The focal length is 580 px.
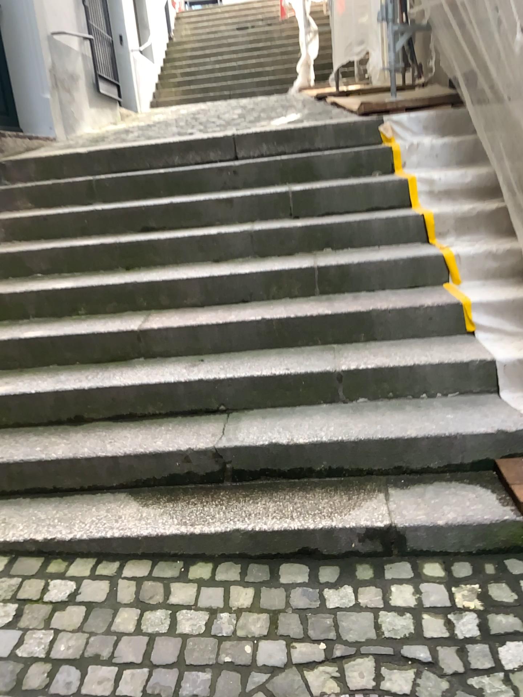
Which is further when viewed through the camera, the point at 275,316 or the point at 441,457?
the point at 275,316

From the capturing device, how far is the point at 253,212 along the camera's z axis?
345 centimetres

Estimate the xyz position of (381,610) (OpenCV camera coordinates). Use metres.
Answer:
(0.36, 0.81, 1.75)

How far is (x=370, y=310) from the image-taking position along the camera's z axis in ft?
8.91

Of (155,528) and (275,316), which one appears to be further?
(275,316)

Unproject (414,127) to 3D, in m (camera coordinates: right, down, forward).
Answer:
(0.96, -1.33, 3.65)

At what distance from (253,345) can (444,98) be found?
2185 millimetres

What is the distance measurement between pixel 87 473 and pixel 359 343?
1289mm

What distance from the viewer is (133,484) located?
2.31m

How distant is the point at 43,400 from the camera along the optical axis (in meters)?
2.61

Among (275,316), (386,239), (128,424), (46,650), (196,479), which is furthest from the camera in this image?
(386,239)

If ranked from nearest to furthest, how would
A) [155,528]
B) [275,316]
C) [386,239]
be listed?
[155,528] → [275,316] → [386,239]

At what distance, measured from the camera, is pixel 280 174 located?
3.69 m

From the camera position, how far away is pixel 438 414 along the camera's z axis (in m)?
2.29

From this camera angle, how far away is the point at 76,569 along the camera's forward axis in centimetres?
198

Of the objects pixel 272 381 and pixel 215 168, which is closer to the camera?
pixel 272 381

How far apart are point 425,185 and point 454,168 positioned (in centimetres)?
20

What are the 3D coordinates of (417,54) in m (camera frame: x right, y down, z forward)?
(1.06, -1.95, 3.96)

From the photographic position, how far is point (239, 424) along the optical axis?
2.37m

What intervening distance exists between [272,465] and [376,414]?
18.4 inches

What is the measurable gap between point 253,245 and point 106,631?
6.79 feet

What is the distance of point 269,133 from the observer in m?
3.75

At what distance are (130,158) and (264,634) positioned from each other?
3137 millimetres
